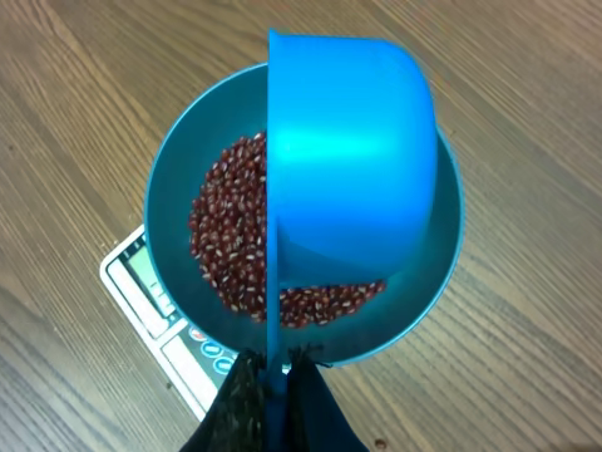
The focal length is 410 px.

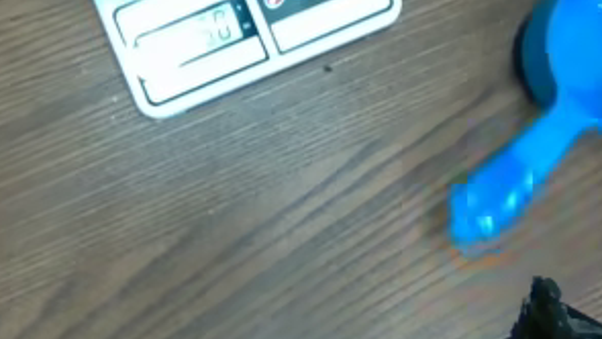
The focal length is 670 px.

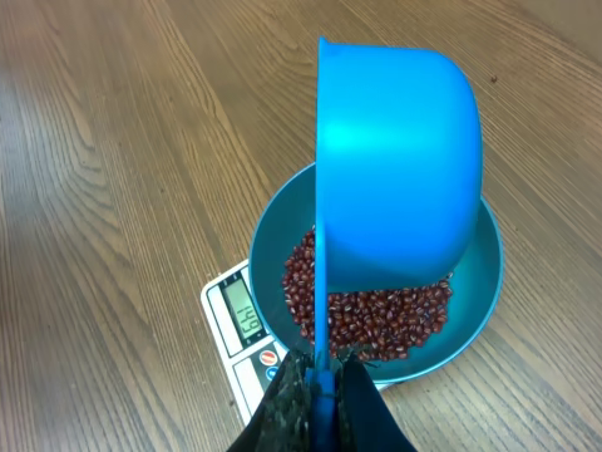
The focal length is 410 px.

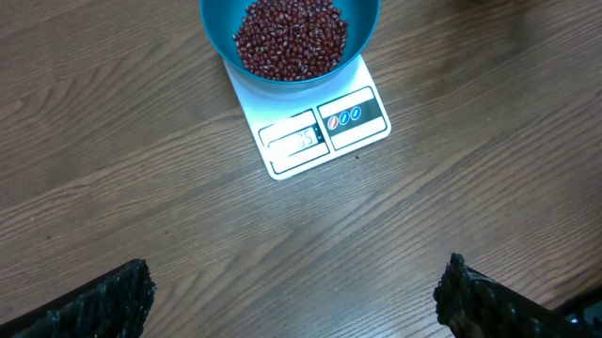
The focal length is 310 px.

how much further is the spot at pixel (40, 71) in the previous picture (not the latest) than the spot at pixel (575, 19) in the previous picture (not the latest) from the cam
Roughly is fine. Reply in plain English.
The distance from the camera to the spot at pixel (40, 71) in the previous picture (not the latest) exceeds that to the spot at pixel (575, 19) in the previous picture (not the latest) by 0.20 m.

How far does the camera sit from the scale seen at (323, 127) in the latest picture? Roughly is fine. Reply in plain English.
The camera is separated from the scale seen at (323, 127) in the latest picture by 0.35 m.

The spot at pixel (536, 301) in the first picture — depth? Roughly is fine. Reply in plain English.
From where the picture was taken, the spot at pixel (536, 301) in the first picture is about 0.30 m away.

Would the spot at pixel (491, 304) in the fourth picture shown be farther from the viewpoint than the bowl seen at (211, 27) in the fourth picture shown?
No.

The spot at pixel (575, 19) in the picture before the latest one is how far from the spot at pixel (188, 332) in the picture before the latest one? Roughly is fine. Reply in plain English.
Straight-line distance, the spot at pixel (188, 332) in the picture before the latest one to the spot at pixel (575, 19) in the picture before the latest one: 0.52 m.

